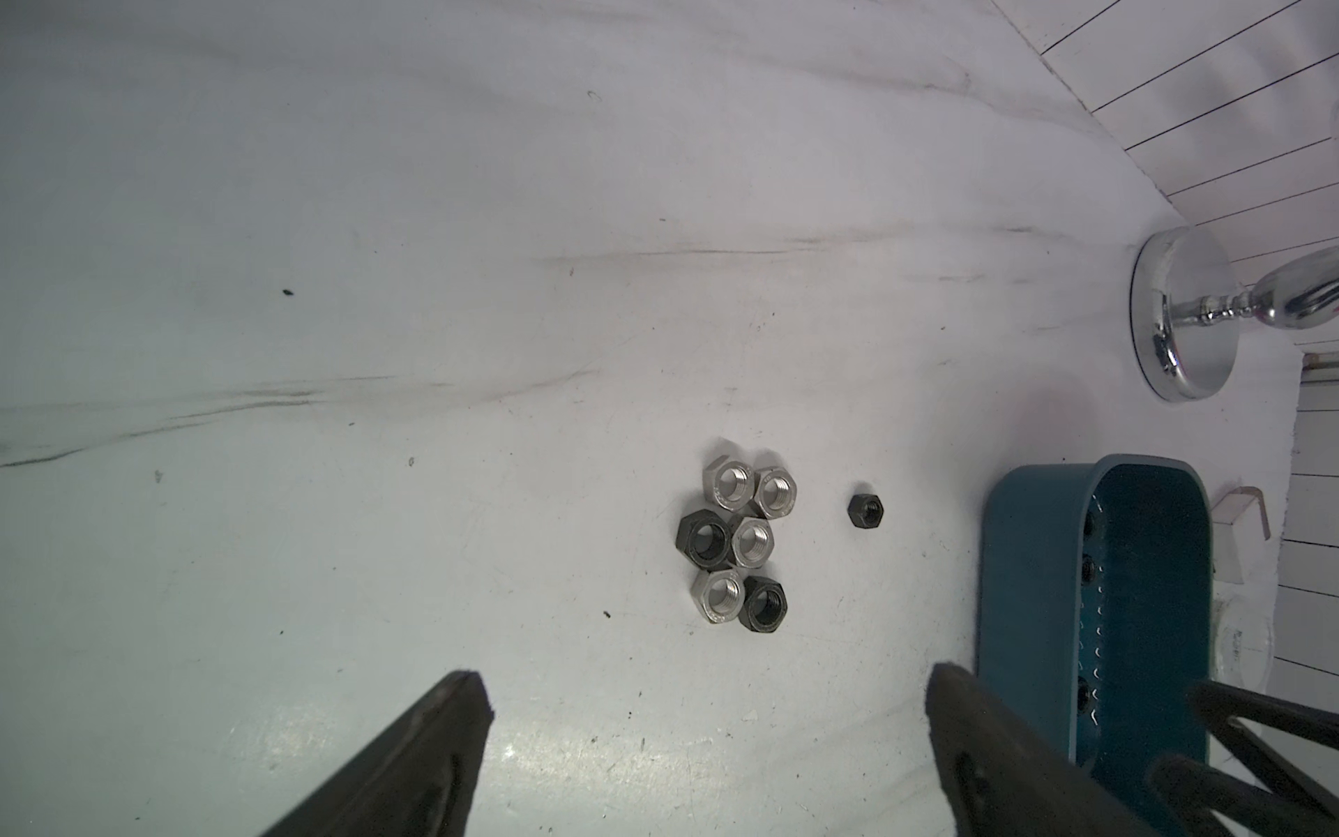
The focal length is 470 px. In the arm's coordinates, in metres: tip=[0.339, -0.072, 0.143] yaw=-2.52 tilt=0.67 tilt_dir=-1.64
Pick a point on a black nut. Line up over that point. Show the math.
Black nut: at (704, 533)
Where the gripper would land: (562, 551)
Gap right in the image ≈ 0.069 m
Gap up in the image ≈ 0.002 m
Image right, in the arm's axes = (cos(yaw), sin(yaw)) = (cos(-2.52), sin(-2.52)) = (-0.813, -0.582)
Image up, in the arm's axes = (-sin(yaw), cos(yaw)) = (0.582, -0.813)
Move = gap right · image right + gap up · image up = 0.069 · (-0.813, -0.582) + 0.002 · (0.582, -0.813) = (-0.055, -0.042) m
Goal = tip + move = (0.339, -0.072) + (-0.055, -0.042) = (0.284, -0.114) m
Distance to move = √((-0.055)² + (-0.042)²) = 0.069 m
Already lined up (within 0.02 m)? 0.069 ≥ 0.02, so no
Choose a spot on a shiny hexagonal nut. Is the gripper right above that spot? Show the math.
Shiny hexagonal nut: at (727, 478)
Where the gripper would land: (562, 551)
Gap right in the image ≈ 0.083 m
Gap up in the image ≈ 0.027 m
Image right, in the arm's axes = (cos(yaw), sin(yaw)) = (cos(-2.52), sin(-2.52)) = (-0.813, -0.582)
Image up, in the arm's axes = (-sin(yaw), cos(yaw)) = (0.582, -0.813)
Move = gap right · image right + gap up · image up = 0.083 · (-0.813, -0.582) + 0.027 · (0.582, -0.813) = (-0.052, -0.070) m
Goal = tip + move = (0.339, -0.072) + (-0.052, -0.070) = (0.287, -0.142) m
Distance to move = √((-0.052)² + (-0.070)²) = 0.087 m
Lined up (within 0.02 m)? 0.087 ≥ 0.02, so no
